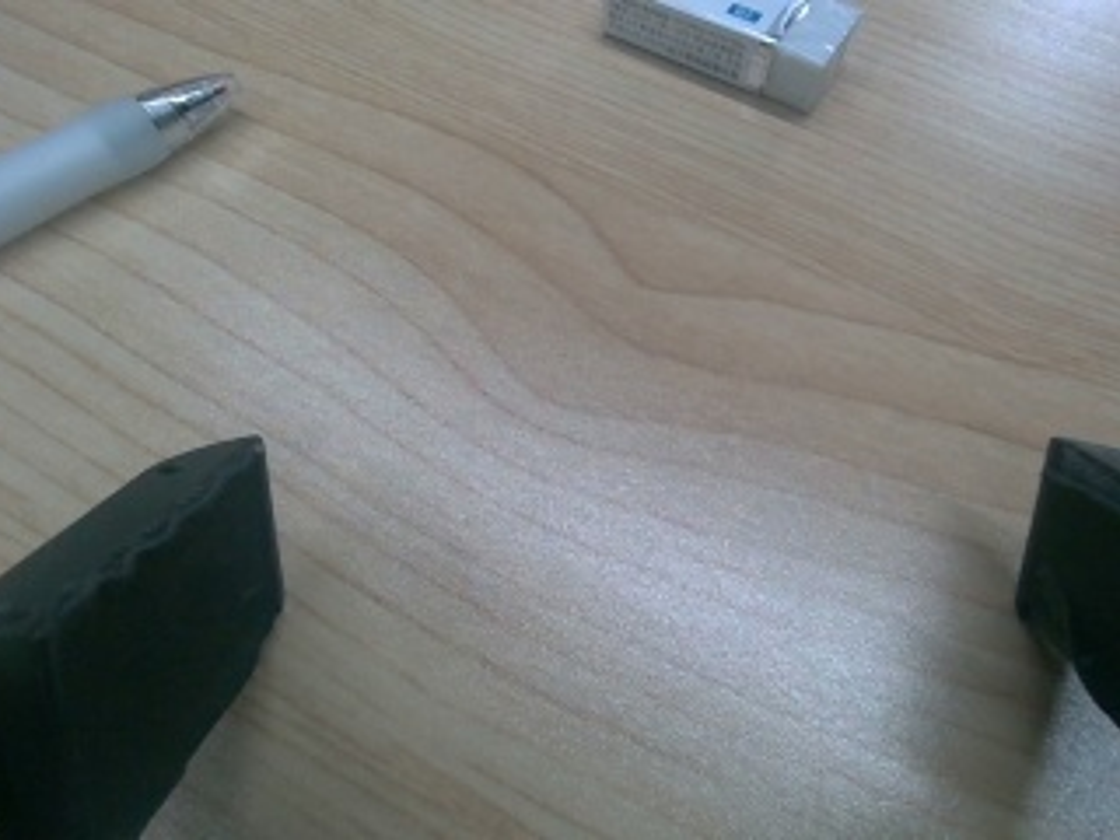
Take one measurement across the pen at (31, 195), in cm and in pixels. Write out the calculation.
Physical size ~ 1.2 cm
Opposite edges: (10, 151), (44, 220)
Size in pixels = sqrt((44 - 10)**2 + (220 - 151)**2) = 77 px
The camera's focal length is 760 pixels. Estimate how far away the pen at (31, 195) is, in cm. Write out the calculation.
Distance from the camera = focal length * physical size / size in pixels = 760 * 1.2 / 77 = 11.8 cm
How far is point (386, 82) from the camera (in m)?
0.139
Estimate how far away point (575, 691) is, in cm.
9.2
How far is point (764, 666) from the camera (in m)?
0.094
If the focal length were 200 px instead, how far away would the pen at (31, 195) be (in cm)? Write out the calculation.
Distance from the camera = focal length * physical size / size in pixels = 200 * 1.2 / 77 = 3.1 cm
